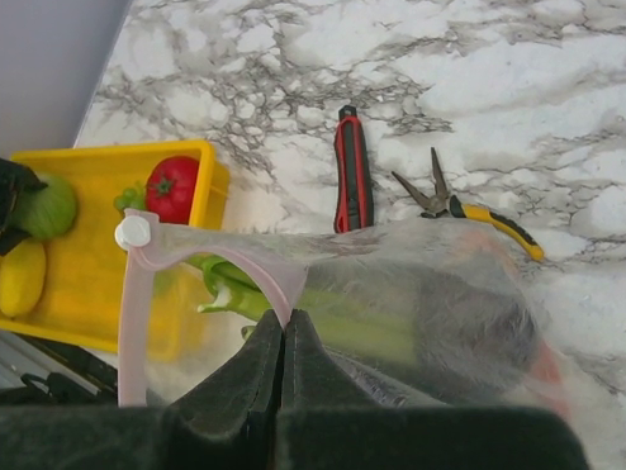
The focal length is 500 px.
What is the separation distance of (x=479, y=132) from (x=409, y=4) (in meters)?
0.176

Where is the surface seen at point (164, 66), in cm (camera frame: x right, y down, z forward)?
(-21.0, -23.7, 70.5)

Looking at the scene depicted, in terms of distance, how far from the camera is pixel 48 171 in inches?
28.84

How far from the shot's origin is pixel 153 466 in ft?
0.103

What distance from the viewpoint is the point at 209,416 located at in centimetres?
7.2

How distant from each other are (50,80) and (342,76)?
0.470 meters

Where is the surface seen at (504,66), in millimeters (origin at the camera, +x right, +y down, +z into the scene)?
(187, -164, 489)

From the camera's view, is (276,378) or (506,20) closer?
(276,378)

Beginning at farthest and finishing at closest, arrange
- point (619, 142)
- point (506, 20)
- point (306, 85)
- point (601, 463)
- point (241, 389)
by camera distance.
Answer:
1. point (306, 85)
2. point (506, 20)
3. point (619, 142)
4. point (601, 463)
5. point (241, 389)

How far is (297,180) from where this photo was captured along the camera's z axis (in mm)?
563

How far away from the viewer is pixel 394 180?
0.511 meters

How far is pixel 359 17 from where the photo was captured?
1.896ft

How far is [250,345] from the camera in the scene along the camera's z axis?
0.361 feet

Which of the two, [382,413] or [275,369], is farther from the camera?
[275,369]

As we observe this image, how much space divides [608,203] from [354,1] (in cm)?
35.8

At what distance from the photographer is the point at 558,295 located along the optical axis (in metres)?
0.421

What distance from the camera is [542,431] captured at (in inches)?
1.29

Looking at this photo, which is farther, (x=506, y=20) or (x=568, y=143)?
(x=506, y=20)

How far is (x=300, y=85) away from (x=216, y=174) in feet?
0.475

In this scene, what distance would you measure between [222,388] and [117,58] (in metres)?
0.782

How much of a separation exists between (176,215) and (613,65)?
0.453 m

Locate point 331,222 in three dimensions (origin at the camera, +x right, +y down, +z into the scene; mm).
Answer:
(19, -13, 531)

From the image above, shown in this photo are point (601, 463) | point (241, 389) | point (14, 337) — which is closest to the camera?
point (241, 389)
